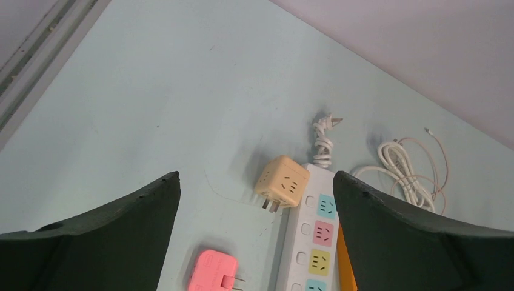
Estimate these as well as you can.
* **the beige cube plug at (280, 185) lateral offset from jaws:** 32 mm right.
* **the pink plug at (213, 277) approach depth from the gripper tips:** 5 mm.
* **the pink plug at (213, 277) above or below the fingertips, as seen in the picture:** Below.
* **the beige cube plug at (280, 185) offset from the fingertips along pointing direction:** 111 mm.
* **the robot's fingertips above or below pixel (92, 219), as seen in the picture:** Above.
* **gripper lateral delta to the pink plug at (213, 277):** 58 mm left.
